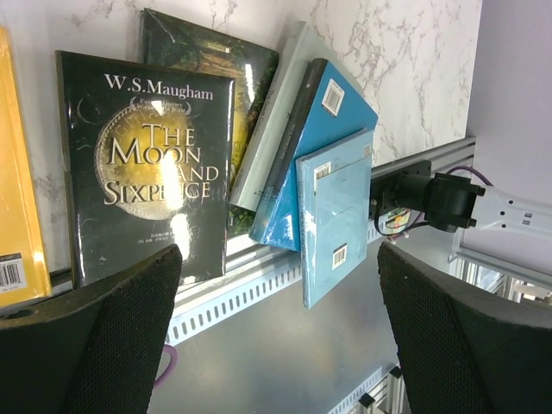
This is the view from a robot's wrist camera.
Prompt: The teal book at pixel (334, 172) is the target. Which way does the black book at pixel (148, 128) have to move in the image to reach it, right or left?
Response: right

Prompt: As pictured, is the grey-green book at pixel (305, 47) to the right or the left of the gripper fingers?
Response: right

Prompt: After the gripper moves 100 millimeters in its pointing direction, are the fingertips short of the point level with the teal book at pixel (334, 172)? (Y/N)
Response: Y

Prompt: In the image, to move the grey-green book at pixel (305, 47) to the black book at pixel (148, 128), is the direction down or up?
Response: down

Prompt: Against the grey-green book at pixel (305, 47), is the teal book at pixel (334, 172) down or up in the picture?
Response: down

